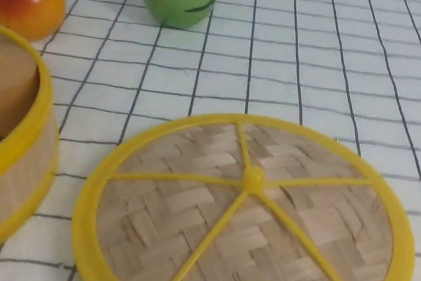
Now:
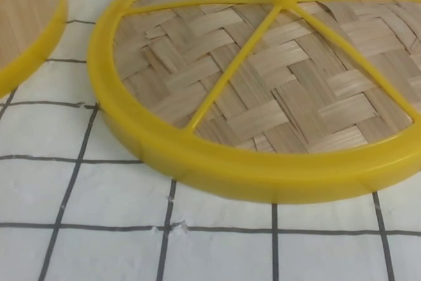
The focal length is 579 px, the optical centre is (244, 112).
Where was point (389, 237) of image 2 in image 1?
out of view
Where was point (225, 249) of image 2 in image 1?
out of view
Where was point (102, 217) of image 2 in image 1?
out of view
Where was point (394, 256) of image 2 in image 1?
out of view
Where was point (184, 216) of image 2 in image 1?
out of view
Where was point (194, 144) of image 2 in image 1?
out of view
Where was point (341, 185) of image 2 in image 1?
out of view
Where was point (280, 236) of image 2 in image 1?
out of view
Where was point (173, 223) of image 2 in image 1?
out of view
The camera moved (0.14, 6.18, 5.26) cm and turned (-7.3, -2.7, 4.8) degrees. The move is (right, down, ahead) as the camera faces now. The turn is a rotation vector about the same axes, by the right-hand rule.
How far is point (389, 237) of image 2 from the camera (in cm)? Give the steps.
In image 1: out of view, so can't triangulate
Depth by eye ≈ 26.3 cm
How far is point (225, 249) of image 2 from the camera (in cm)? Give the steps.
In image 1: out of view, so can't triangulate
Depth by eye ≈ 25.9 cm
